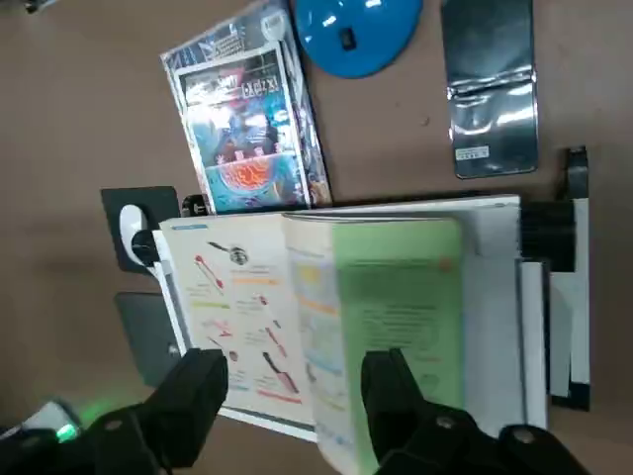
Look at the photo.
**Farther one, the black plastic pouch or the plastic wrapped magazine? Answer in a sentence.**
The plastic wrapped magazine is further away.

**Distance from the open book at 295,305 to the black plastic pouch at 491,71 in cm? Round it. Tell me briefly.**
Straight line: 28 centimetres.

